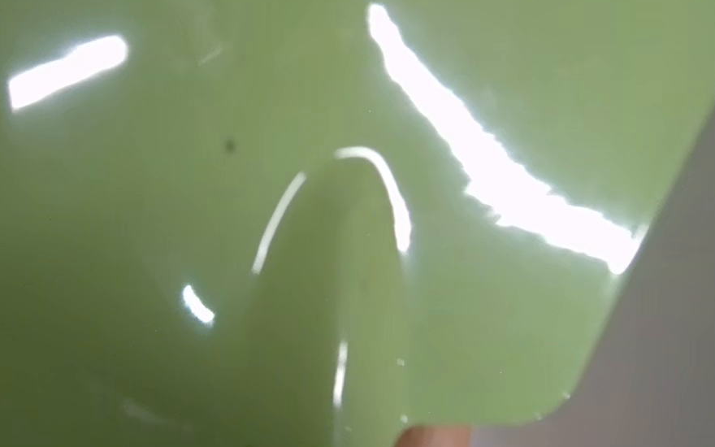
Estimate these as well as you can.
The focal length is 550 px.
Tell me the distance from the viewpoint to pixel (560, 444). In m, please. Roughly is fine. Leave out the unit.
0.12
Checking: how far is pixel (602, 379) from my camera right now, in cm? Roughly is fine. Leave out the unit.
11
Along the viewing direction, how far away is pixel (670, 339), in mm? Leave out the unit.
103
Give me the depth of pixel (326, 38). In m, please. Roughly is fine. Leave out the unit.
0.05
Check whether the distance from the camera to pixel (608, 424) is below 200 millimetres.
yep
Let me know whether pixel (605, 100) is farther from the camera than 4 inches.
nope
